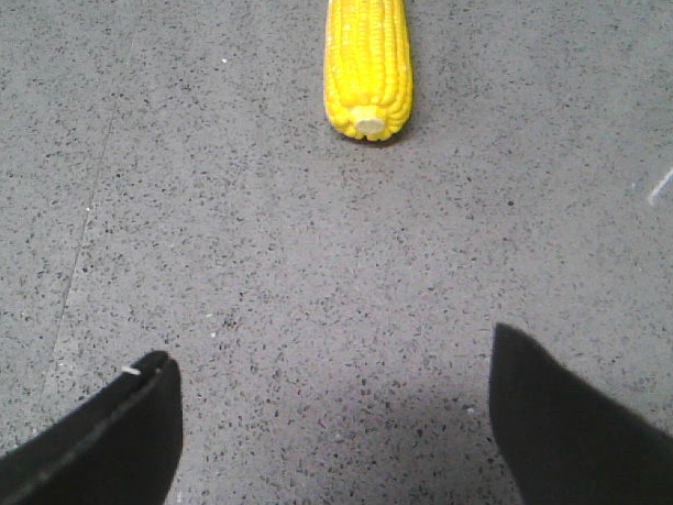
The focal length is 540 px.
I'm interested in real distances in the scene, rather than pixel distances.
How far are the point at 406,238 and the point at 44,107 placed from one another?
0.238 meters

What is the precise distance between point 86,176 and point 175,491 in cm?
18.1

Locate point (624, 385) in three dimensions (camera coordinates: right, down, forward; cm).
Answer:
(13.6, 6.3, 26.3)

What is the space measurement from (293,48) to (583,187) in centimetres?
20.5

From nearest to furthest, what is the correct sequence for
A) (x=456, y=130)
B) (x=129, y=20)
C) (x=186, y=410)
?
1. (x=186, y=410)
2. (x=456, y=130)
3. (x=129, y=20)

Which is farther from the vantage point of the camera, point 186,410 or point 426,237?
point 426,237

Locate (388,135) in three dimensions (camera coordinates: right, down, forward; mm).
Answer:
(30, -68, 315)

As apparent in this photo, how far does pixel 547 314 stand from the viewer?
279mm

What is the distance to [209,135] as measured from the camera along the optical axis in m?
0.328

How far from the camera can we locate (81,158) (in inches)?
12.49

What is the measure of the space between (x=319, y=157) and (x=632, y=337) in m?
0.191

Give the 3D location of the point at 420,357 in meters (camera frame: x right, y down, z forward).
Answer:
(0.041, 0.051, 0.267)

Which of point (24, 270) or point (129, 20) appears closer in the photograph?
point (24, 270)

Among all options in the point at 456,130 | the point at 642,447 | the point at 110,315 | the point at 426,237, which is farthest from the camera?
the point at 456,130

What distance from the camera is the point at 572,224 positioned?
30.4 centimetres

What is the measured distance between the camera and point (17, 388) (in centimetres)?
25.5

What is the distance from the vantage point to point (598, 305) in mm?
282

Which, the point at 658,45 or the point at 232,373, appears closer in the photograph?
the point at 232,373

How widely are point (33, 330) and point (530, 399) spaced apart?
25.1 centimetres

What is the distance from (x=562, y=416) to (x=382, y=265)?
0.203 meters

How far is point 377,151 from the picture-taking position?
326mm

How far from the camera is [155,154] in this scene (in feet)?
1.051

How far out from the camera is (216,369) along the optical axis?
0.262m
